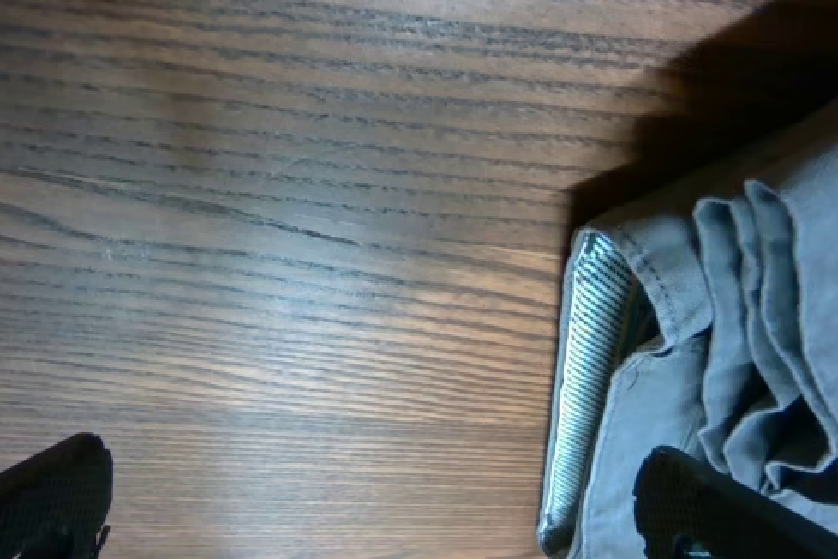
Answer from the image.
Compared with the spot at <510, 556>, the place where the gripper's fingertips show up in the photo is higher.
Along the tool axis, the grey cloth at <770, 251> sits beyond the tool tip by 1.4in.
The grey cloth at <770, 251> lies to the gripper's right.
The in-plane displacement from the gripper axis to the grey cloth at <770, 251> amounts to 3.3in to the right and 0.9in up.
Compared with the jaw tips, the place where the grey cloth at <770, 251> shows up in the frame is higher.
